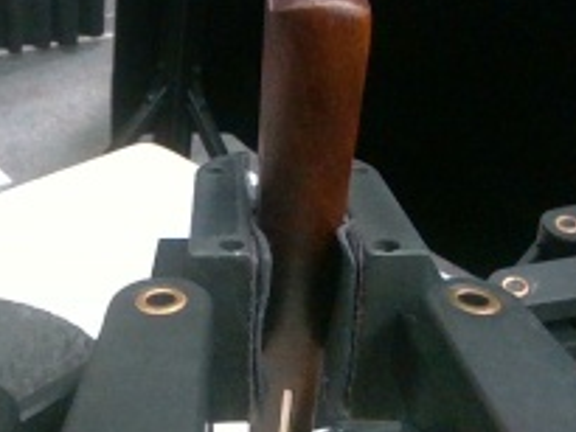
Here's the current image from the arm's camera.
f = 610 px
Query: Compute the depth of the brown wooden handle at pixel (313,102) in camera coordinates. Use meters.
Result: 0.077 meters
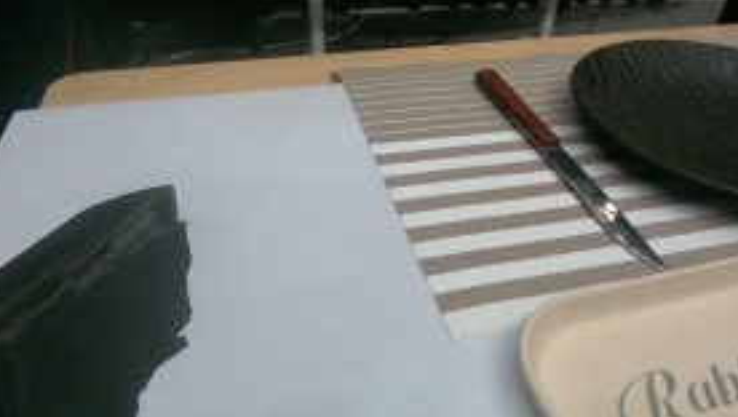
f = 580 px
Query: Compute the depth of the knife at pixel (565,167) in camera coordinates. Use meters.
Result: 0.323 meters
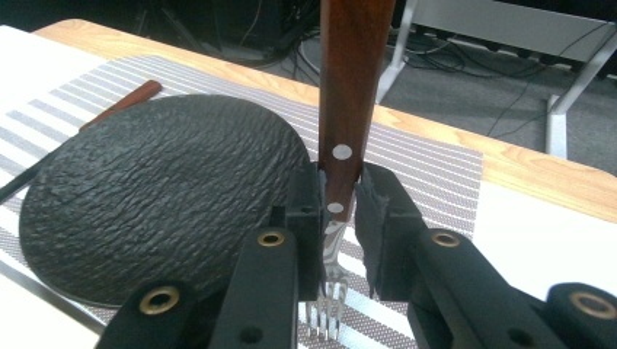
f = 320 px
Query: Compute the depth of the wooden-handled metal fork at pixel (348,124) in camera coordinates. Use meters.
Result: 0.083 meters
